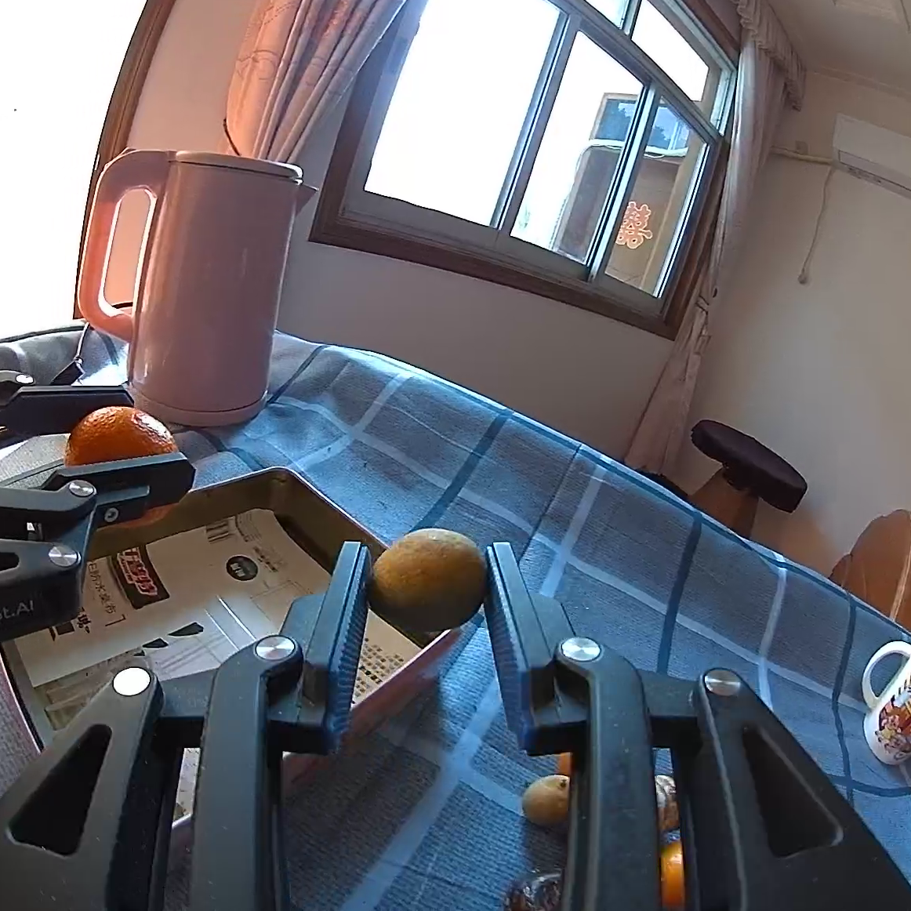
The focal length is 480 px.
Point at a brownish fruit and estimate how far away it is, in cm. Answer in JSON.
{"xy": [426, 583], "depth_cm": 10.2}
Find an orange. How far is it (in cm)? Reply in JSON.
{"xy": [117, 431], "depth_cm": 13.8}
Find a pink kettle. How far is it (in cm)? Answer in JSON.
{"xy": [201, 324], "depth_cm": 35.6}
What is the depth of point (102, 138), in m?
0.703
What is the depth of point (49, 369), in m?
0.346
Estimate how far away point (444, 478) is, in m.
0.396
